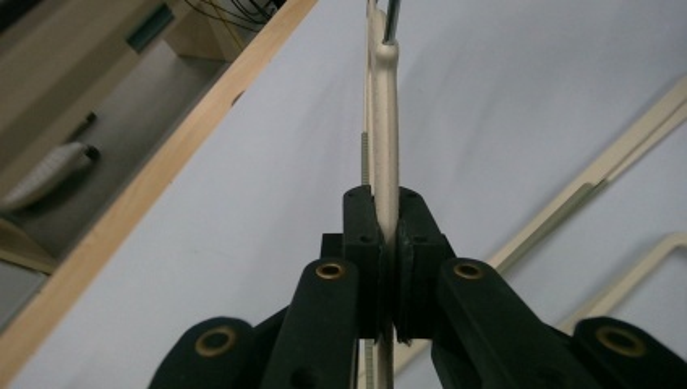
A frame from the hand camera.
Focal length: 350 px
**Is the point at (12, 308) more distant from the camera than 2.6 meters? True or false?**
False.

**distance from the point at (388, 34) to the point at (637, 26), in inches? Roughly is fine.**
The distance from the point at (388, 34) to the point at (637, 26) is 13 inches.

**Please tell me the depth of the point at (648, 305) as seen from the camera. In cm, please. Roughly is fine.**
The camera is separated from the point at (648, 305) by 20 centimeters.

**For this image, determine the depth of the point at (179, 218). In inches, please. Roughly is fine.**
The estimated depth of the point at (179, 218) from the camera is 14 inches.

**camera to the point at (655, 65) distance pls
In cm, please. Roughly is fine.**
The point at (655, 65) lies at roughly 27 centimeters from the camera.

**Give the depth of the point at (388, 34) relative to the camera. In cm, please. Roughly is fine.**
The depth of the point at (388, 34) is 8 centimeters.

